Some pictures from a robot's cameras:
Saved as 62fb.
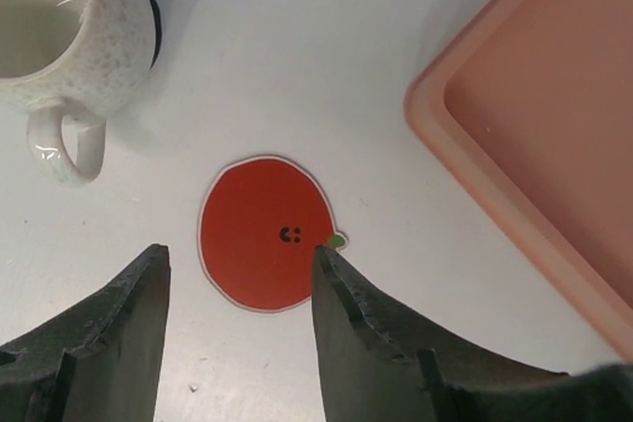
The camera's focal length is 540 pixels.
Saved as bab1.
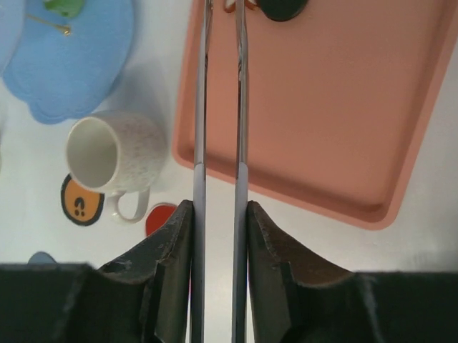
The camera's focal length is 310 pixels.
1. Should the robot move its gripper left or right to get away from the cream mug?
right
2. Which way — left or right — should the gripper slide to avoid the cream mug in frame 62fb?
right
